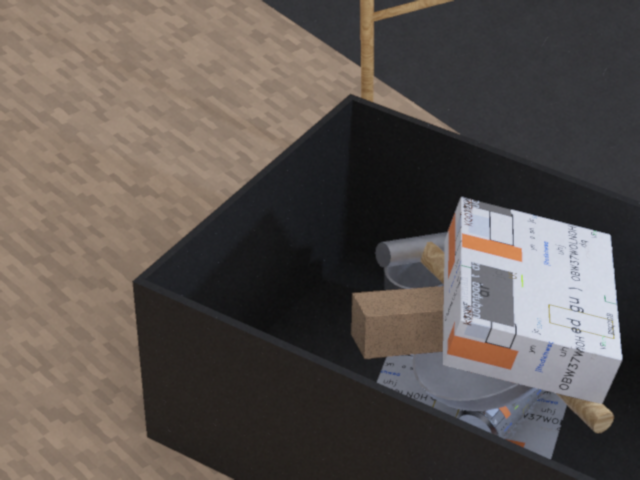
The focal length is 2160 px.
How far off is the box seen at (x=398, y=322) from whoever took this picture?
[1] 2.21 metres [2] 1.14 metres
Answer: 1
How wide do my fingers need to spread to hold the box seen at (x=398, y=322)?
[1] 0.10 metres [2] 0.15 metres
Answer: 1
